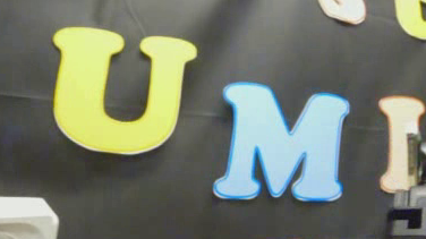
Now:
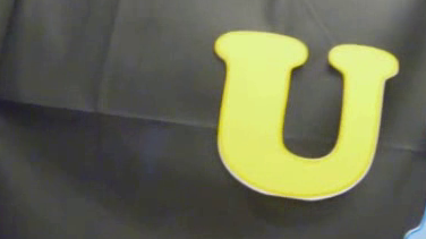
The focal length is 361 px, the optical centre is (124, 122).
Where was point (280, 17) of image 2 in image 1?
[106, 16]
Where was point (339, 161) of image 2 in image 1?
[148, 124]
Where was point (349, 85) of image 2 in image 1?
[155, 67]
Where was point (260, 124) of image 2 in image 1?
[85, 96]
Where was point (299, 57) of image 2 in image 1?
[117, 46]
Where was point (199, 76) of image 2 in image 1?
[41, 61]
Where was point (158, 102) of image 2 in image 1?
[6, 81]
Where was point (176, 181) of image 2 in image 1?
[21, 143]
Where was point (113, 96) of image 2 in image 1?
out of view
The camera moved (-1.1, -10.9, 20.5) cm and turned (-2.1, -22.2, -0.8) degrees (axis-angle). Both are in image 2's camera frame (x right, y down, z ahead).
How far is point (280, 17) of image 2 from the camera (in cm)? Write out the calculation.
Same point in image 1: (106, 16)
Lens distortion: too large to triangulate
Depth: about 66.5 cm
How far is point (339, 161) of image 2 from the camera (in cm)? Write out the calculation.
Same point in image 1: (148, 124)
Lens distortion: too large to triangulate
Depth: about 59.7 cm
